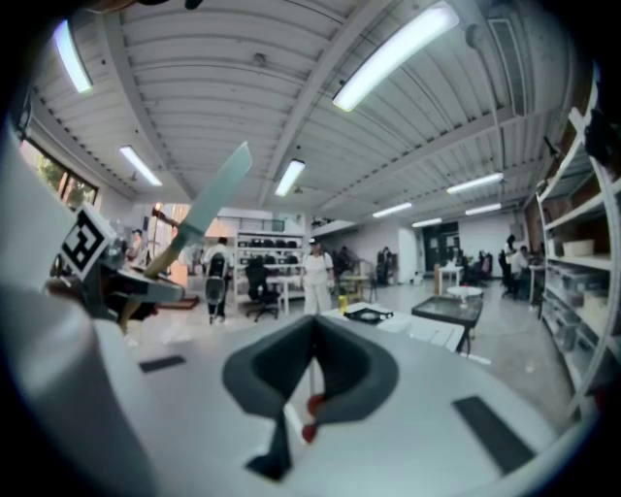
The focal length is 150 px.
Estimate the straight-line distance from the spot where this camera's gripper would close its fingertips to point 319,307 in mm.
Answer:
2545

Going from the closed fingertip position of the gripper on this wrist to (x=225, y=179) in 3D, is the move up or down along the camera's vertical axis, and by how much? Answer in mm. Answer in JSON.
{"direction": "up", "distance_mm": 156}

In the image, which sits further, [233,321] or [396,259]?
[396,259]

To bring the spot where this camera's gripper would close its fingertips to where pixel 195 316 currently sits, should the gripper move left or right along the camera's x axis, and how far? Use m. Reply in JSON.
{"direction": "left", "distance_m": 2.457}

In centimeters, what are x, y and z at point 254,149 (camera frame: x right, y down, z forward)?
(-99.1, -156.2, 205.4)

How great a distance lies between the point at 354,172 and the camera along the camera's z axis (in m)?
2.816

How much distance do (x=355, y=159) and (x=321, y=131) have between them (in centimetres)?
91.3

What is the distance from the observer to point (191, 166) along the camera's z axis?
213.1 cm

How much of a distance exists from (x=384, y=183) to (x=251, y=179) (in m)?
3.115

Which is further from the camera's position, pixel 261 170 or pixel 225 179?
pixel 261 170

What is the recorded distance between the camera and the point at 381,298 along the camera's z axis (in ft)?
12.340

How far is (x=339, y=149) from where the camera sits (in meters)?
2.133

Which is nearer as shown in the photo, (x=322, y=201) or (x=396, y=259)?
(x=322, y=201)

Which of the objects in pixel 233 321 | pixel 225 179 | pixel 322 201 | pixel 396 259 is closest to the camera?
pixel 225 179

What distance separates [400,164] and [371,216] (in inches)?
139.25

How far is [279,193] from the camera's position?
293.7 cm

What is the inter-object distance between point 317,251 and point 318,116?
78.17 inches

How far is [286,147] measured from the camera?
1.786 m

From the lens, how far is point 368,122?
1558mm

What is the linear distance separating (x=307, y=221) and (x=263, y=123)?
337.9cm

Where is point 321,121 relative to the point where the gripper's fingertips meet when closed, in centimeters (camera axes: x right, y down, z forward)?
(9.5, -167.3, 147.8)

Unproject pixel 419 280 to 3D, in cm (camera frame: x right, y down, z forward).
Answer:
(411.7, 138.6, 494.0)

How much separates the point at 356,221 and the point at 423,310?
4.726 metres

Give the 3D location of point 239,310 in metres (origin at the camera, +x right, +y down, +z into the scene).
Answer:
(-1.762, 1.521, 3.007)

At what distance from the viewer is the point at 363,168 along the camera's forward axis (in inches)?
104.84

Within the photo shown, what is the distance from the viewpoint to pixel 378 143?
6.328 ft

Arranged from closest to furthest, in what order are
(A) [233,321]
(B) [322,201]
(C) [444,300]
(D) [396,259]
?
(C) [444,300], (A) [233,321], (B) [322,201], (D) [396,259]
